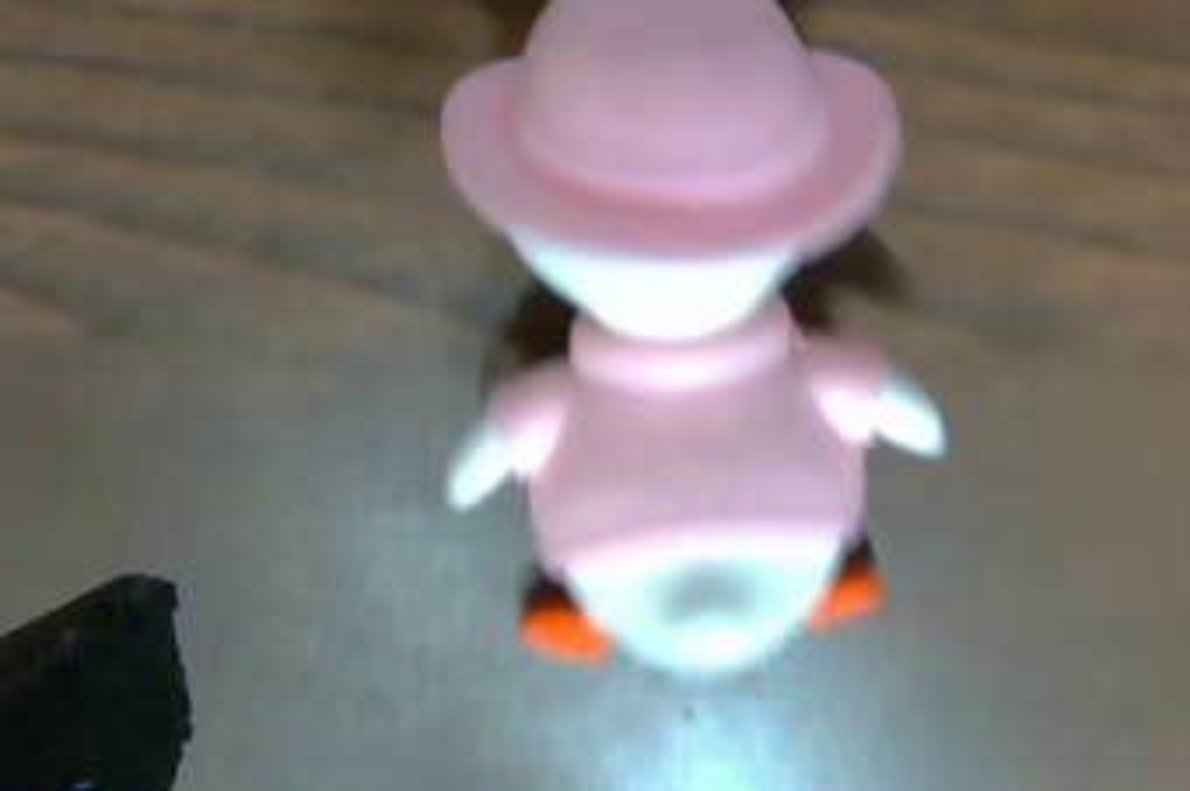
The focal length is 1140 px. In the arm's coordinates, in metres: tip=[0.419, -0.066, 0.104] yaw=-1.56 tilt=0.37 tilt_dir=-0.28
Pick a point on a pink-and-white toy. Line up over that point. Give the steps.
Pink-and-white toy: at (673, 148)
Going straight down, the gripper lands at: (650, 423)
Offset right in the image ≈ 0.001 m
Offset up in the image ≈ 0.040 m
Image right, in the arm's axes = (cos(yaw), sin(yaw)) = (cos(-1.56), sin(-1.56)) = (0.011, -1.000)
Image up, in the arm's axes = (-sin(yaw), cos(yaw)) = (1.000, 0.011)
Move = offset right × image right + offset up × image up = 0.001 × (0.011, -1.000) + 0.040 × (1.000, 0.011) = (0.040, -0.001) m
Goal = tip + move = (0.419, -0.066) + (0.040, -0.001) = (0.459, -0.067) m
Distance to move = √(0.040² + (-0.001)²) = 0.040 m
Lined up before the move (within 0.02 m)? 0.040 ≥ 0.02, so no
